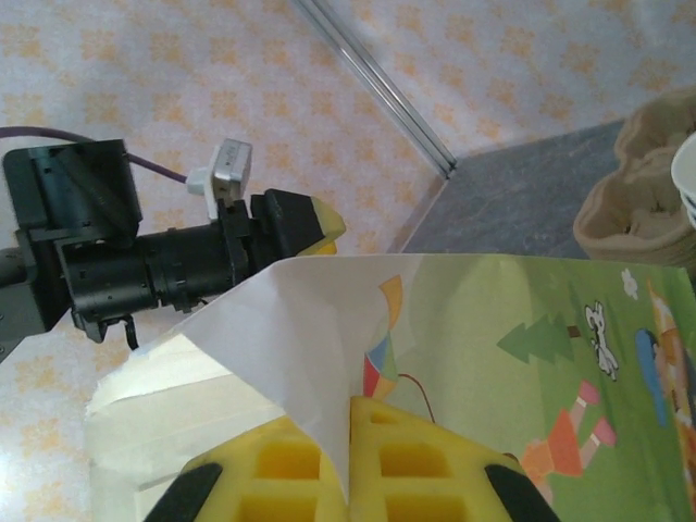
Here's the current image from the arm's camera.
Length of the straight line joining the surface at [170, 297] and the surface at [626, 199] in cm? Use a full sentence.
The surface at [170, 297] and the surface at [626, 199] are 43 cm apart.
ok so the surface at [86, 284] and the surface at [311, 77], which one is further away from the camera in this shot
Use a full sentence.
Comparing the surface at [311, 77] and the surface at [86, 284], the more distant object is the surface at [311, 77].
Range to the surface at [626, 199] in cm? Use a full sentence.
The surface at [626, 199] lies at roughly 42 cm from the camera.
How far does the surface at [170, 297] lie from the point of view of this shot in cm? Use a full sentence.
The surface at [170, 297] lies at roughly 30 cm from the camera.
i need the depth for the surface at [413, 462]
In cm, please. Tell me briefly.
The surface at [413, 462] is at a depth of 7 cm.
